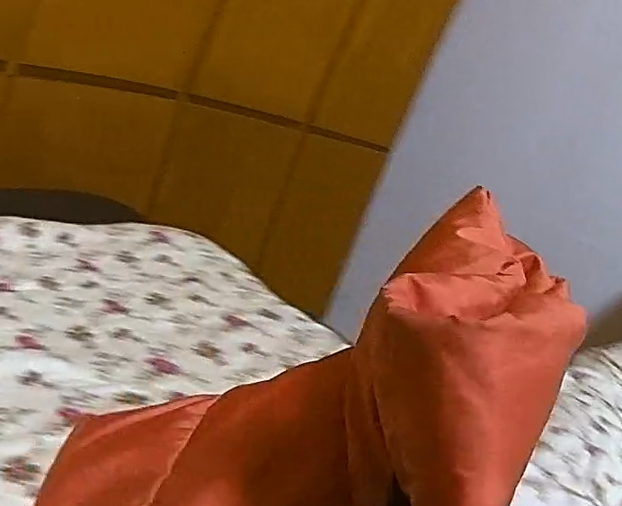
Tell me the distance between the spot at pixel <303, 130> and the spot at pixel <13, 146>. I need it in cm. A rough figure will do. 74 centimeters
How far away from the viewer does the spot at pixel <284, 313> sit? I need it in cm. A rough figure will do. 63 centimeters
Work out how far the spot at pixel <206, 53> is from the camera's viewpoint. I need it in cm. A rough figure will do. 112 centimeters
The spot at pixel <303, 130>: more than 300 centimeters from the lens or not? no
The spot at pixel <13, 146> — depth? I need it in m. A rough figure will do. 0.92 meters
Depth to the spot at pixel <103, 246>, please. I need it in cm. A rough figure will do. 63 centimeters
